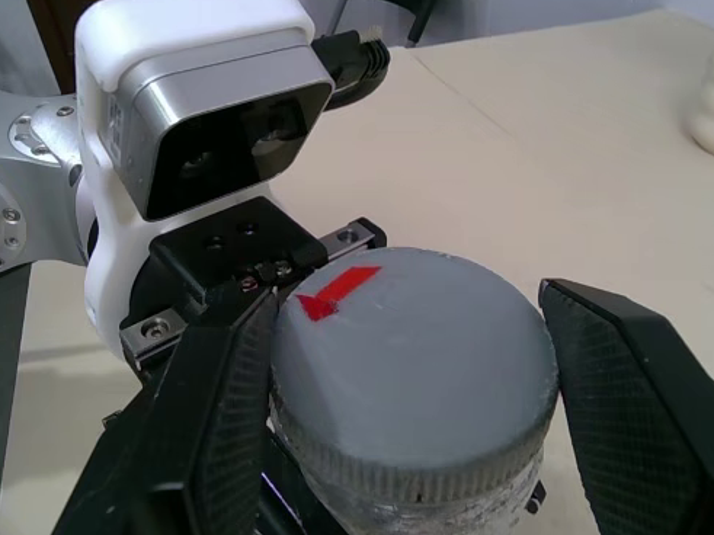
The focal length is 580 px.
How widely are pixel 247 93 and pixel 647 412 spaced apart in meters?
0.08

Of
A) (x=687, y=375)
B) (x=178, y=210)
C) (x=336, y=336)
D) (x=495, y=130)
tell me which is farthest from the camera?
(x=495, y=130)

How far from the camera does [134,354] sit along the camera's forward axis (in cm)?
13.0

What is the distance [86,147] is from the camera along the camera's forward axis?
0.13 metres

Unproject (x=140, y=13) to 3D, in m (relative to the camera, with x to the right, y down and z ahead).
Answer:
(-0.039, -0.046, 0.102)

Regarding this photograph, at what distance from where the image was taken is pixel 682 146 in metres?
0.49

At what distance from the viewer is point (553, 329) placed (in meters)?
0.10

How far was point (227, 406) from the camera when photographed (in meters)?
0.07

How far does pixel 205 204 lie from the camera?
139mm

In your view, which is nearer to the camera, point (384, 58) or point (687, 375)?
point (687, 375)

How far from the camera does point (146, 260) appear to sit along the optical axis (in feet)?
0.49

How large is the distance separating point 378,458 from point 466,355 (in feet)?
0.07

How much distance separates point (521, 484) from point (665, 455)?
0.03 m

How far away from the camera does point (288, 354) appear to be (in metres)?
0.09

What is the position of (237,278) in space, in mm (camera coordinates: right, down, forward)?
(-29, 2, 140)

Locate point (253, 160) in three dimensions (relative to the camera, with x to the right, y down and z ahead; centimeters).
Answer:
(-2.4, -2.5, 13.0)

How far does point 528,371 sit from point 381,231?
0.274 ft

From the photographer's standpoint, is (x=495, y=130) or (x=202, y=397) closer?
(x=202, y=397)

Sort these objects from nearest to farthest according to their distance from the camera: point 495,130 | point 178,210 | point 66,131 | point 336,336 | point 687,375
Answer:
point 687,375 < point 336,336 < point 178,210 < point 66,131 < point 495,130

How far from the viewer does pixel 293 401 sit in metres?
0.09

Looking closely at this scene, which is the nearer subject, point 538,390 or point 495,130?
point 538,390

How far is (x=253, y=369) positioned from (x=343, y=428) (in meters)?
0.01
